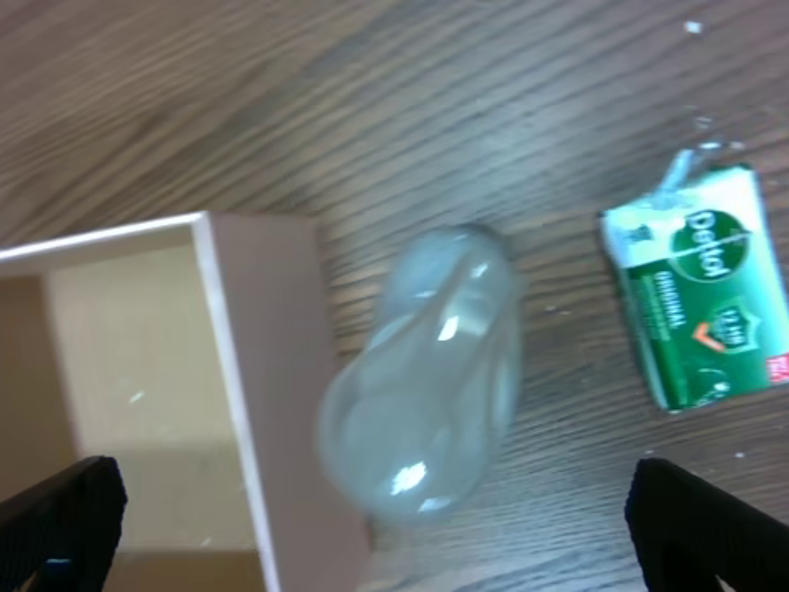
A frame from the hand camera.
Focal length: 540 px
Prompt: What's the sideways correction so the jaws line up with the soap at (702, 308)? Give it in centimeters.
Response: 13.1 cm to the right.

Prompt: Distance the end effector must still advance to draw even with the soap at (702, 308)? Give it in centimeters.
Response: 11.5 cm.

